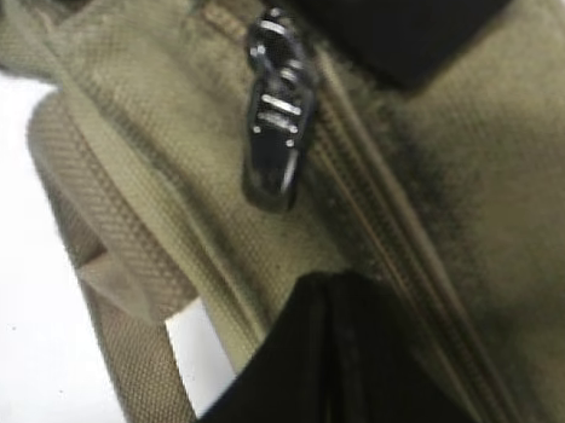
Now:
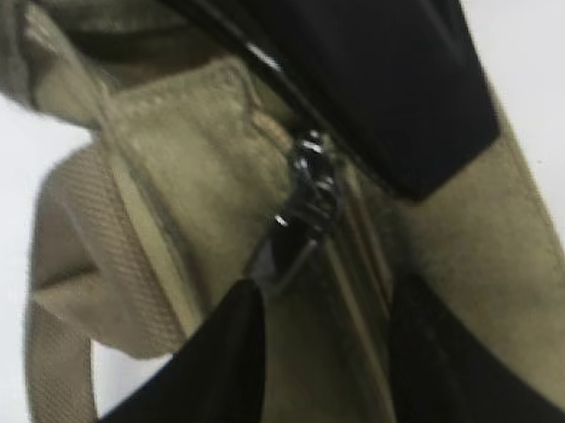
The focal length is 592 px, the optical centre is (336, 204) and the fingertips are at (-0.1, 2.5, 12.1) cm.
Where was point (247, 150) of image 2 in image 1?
[208, 55]
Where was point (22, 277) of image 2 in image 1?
[64, 256]
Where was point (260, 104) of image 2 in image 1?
out of view
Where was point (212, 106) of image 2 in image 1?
[157, 7]
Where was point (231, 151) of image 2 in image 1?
[192, 60]
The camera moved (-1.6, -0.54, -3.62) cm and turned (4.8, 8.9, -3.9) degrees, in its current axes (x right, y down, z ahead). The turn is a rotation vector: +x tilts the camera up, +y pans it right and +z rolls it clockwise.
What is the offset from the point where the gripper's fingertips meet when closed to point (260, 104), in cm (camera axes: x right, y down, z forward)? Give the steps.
Match in image 1: out of view, so can't triangulate
Depth ≈ 12.0 cm
Right of the camera = (x - centre x) · depth / focal length = (260 - 336) · 12.0 / 592 = -1.5 cm
Down from the camera = (y - centre y) · depth / focal length = (104 - 204) · 12.0 / 592 = -2.0 cm
Offset = (right, down, depth) - fingertips = (-1.5, -2.0, 12.0) - (-0.1, 2.5, 12.1) = (-1.4, -4.5, -0.1) cm
Is that point where the fingertips would close? no
